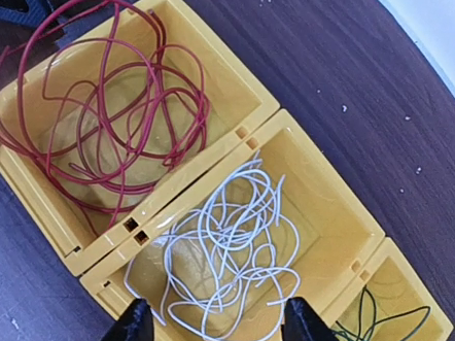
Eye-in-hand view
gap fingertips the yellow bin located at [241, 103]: 17.4 centimetres.
